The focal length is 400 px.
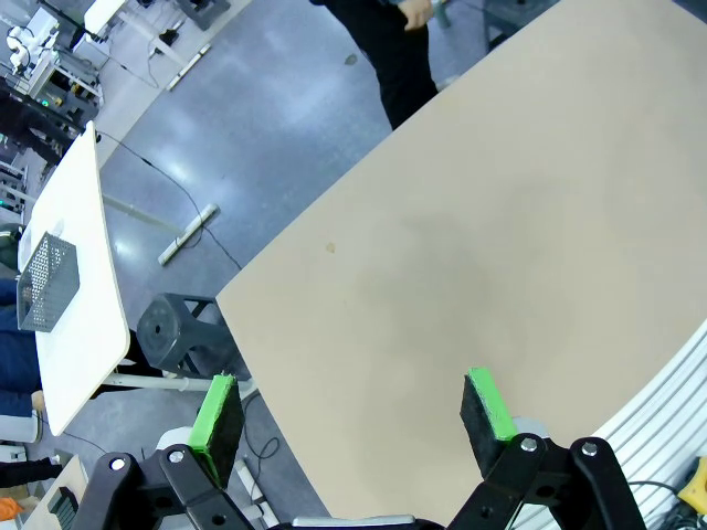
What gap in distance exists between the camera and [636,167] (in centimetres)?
50.8

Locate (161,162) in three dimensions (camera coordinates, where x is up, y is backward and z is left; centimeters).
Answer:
(76.4, -252.1, 133.3)

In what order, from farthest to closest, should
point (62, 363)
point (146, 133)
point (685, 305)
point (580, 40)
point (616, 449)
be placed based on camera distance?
point (146, 133) → point (62, 363) → point (580, 40) → point (616, 449) → point (685, 305)

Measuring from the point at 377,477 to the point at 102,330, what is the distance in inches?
33.16

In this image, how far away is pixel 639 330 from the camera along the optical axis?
0.457m

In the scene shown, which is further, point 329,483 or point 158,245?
point 158,245

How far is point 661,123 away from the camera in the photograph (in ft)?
1.636

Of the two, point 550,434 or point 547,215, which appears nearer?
point 550,434

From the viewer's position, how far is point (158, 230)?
2311 mm

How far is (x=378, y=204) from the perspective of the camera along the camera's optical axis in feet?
2.250

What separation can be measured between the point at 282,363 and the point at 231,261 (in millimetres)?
1409

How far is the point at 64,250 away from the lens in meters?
1.099

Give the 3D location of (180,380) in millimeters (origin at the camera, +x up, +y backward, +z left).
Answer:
(-401, -1353, 634)

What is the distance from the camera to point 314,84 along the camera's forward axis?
2.096 m

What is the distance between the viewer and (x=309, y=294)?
69.5 centimetres

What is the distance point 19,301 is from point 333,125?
162.9 centimetres

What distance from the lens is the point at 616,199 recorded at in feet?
1.682

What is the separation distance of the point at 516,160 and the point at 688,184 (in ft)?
0.990

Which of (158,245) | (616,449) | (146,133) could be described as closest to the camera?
(616,449)

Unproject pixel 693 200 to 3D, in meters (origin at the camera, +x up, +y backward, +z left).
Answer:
(0.111, -0.453, -0.531)

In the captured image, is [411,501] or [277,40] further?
[277,40]

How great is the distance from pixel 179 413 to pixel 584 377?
194.2 centimetres

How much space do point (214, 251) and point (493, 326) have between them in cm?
177.5
